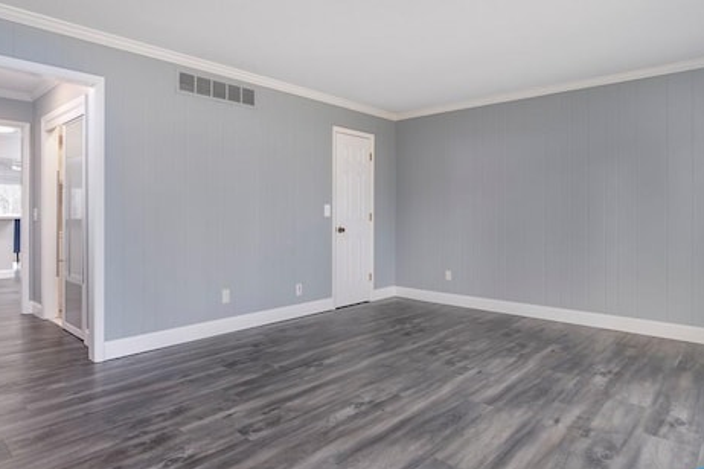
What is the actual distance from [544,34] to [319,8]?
186 centimetres

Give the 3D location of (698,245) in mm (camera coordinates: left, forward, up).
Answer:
(-3315, 4227, -102)

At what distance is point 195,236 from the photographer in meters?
4.26

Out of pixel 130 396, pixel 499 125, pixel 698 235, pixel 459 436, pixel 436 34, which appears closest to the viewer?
pixel 459 436

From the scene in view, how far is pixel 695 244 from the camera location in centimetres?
424

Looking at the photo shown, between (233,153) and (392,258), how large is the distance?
9.90ft

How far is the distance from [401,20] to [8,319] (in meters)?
5.45

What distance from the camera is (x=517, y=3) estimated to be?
118 inches

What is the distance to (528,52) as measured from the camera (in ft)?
12.9

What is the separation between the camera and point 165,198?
4.02 m

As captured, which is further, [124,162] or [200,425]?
[124,162]

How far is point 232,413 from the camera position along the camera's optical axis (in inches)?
108

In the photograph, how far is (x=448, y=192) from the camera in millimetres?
6003

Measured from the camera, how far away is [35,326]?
4.79 metres

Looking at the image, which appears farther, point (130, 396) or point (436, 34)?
point (436, 34)

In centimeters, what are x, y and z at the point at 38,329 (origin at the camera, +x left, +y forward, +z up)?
(334, 467, -101)

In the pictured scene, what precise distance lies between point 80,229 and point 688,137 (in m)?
6.05

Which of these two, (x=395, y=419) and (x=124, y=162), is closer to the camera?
(x=395, y=419)

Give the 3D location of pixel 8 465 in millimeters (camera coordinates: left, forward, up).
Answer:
(1697, 2186, -1134)

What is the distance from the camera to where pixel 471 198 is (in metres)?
5.78

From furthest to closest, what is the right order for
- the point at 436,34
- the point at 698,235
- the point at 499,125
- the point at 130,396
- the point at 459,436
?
1. the point at 499,125
2. the point at 698,235
3. the point at 436,34
4. the point at 130,396
5. the point at 459,436

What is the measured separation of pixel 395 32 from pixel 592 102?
2.62 metres

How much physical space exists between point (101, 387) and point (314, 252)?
110 inches
